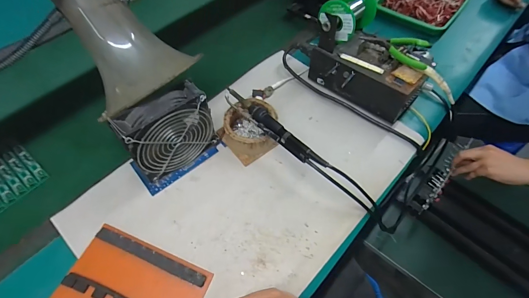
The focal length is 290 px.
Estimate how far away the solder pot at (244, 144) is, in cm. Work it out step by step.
Opposite edges: (225, 145), (275, 110)
True span across the view: about 9.9 cm
Apparent span = sqrt((275 - 225)^2 + (145 - 110)^2) = 61 px
Distance = focal length * true span / apparent span = 290 * 9.9 / 61 = 47.1 cm
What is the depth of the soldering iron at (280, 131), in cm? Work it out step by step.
Opposite edges: (226, 89), (332, 167)
True span across the view: about 19.6 cm
Apparent span = sqrt((332 - 226)^2 + (167 - 89)^2) = 132 px
Distance = focal length * true span / apparent span = 290 * 19.6 / 132 = 43.1 cm
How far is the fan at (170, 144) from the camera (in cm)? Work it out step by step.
Opposite edges: (130, 164), (212, 120)
True span across the view: about 13.5 cm
Apparent span = sqrt((212 - 130)^2 + (164 - 120)^2) = 93 px
Distance = focal length * true span / apparent span = 290 * 13.5 / 93 = 42.1 cm
